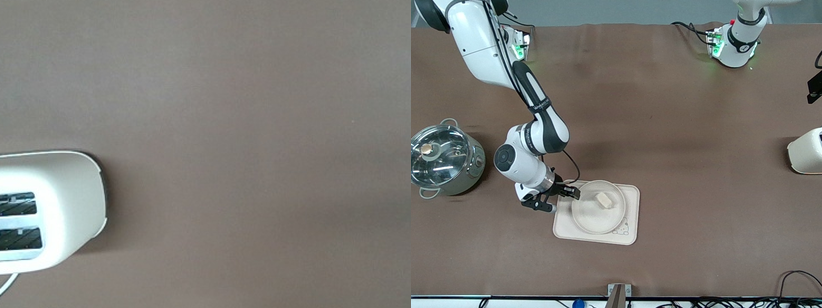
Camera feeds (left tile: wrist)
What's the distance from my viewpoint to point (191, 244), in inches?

26.0 inches from the camera.

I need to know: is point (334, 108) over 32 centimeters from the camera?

Yes.

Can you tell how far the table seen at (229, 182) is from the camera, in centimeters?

Estimated at 64.4 centimeters.

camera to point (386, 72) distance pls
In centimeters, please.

Estimated at 60.9 centimeters.

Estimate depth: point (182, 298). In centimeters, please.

That's 67.0 centimeters.

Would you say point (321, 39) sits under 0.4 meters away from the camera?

No.

